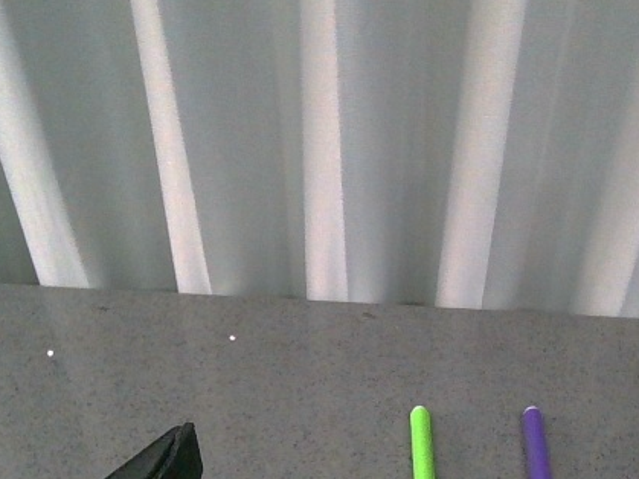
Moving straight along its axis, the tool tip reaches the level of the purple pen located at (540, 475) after 26 centimetres.
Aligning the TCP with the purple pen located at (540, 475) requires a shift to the right.
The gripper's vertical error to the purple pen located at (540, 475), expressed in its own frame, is 26 centimetres down.
